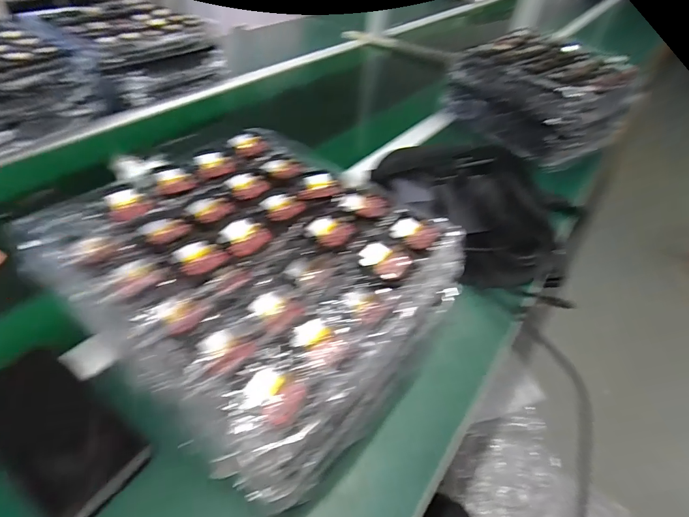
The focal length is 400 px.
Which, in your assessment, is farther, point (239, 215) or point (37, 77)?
point (37, 77)

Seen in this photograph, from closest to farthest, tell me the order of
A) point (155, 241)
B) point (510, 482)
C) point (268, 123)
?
1. point (155, 241)
2. point (510, 482)
3. point (268, 123)

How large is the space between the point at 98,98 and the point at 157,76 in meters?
0.130

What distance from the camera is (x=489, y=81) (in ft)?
2.527

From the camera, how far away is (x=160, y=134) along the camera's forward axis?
2.830 feet

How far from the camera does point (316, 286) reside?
1.030 ft

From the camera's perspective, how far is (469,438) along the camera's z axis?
1.000 m

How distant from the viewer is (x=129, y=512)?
333 mm

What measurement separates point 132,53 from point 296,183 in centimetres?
58.2

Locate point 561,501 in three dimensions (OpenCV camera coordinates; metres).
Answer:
(0.496, 0.556, 0.903)

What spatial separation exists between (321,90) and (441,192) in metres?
1.075

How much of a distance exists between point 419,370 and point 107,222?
32.2 centimetres

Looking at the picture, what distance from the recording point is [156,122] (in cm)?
84.5

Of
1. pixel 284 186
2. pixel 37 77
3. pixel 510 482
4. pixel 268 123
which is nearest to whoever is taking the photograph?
pixel 284 186

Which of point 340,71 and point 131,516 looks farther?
point 340,71

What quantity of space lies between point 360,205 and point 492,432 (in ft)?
2.890

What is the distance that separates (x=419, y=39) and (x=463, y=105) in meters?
1.240

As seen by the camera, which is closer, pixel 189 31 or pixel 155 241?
pixel 155 241

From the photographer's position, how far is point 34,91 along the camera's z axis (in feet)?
2.087

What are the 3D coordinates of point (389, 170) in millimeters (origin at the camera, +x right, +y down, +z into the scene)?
(68, -132, 591)

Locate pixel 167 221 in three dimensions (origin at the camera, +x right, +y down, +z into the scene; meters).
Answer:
(-0.155, -0.032, 0.347)

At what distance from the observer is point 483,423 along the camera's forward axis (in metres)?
1.005

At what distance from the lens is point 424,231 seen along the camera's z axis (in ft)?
1.135
